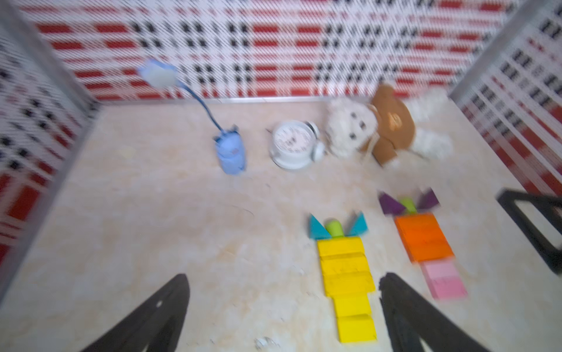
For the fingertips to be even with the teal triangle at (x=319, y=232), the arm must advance 23.1 cm.
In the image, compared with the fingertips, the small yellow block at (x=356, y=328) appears lower.
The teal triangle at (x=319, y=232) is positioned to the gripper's right.
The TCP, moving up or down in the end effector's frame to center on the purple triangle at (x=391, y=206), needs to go 15.9 cm down.
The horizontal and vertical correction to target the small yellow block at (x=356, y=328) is 11.8 cm to the right and 26.8 cm down.
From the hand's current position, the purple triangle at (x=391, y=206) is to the right.
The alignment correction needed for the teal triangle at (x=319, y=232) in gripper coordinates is 6.9 cm to the right and 17.8 cm down.
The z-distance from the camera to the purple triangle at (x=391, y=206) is 42.2 cm.
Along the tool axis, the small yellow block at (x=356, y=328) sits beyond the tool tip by 12.0 cm.
